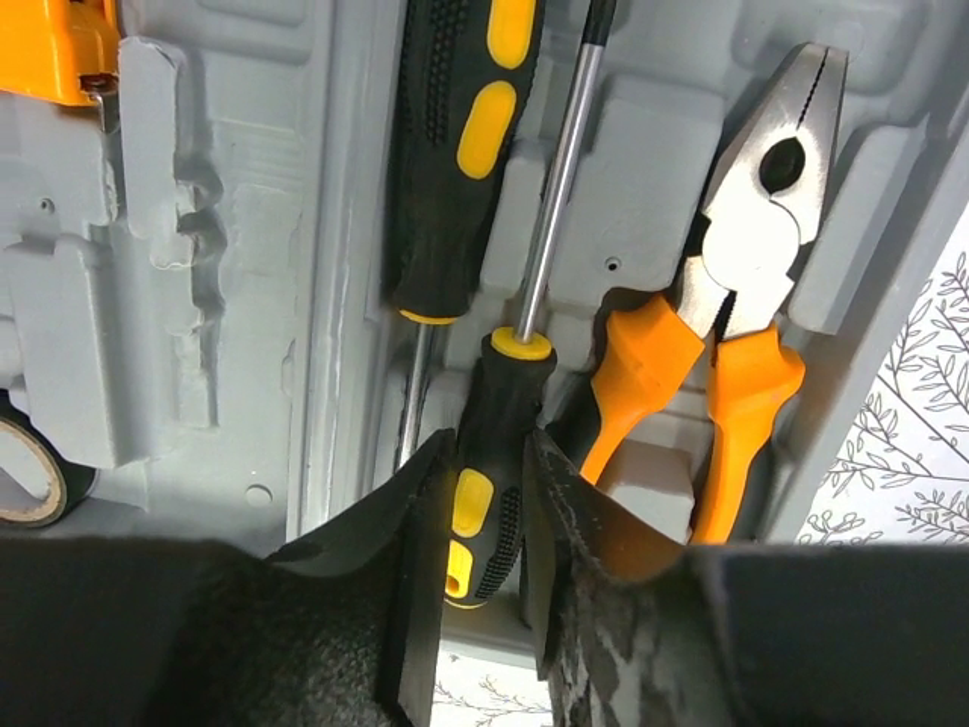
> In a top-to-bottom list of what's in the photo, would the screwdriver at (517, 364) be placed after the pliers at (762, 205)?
yes
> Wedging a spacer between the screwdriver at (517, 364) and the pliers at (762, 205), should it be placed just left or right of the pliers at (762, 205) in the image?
left
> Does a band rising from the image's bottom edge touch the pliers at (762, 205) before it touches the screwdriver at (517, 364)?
no
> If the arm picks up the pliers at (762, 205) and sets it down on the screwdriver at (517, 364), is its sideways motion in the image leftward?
yes
